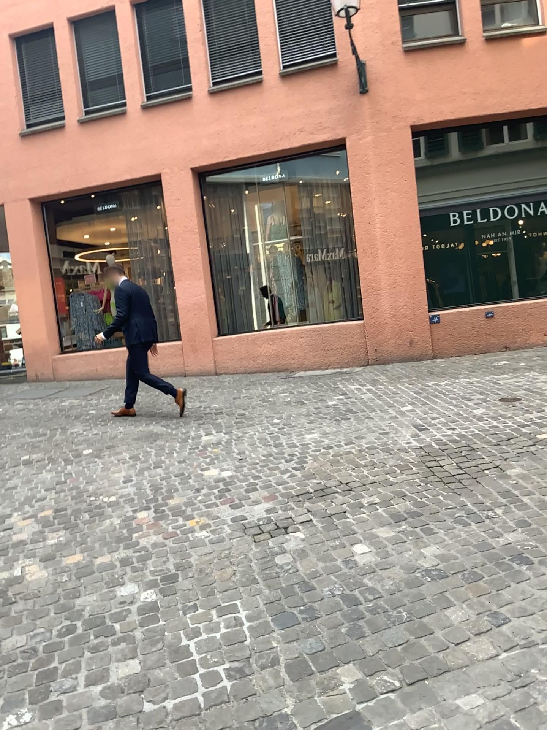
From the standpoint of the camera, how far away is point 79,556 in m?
3.34

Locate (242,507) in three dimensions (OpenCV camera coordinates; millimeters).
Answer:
(-189, 946, 3789)

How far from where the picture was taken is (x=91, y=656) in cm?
242

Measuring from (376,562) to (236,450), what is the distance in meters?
2.21

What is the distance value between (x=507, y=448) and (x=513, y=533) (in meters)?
1.43

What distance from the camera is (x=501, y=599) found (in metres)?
2.50

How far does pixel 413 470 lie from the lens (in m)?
4.10

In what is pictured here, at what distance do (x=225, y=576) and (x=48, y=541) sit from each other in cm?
127

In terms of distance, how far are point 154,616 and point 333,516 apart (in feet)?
4.06

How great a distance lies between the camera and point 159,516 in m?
3.78

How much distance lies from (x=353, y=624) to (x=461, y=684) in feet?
1.66

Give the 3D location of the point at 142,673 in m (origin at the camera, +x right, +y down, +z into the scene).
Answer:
(-0.49, 1.20, 2.29)

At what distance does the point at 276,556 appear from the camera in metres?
3.10

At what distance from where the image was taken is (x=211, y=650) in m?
2.38

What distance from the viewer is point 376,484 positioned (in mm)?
3920

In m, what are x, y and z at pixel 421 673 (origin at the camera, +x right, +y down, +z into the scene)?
(0.53, 1.12, 2.14)

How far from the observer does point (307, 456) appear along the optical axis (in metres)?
4.66
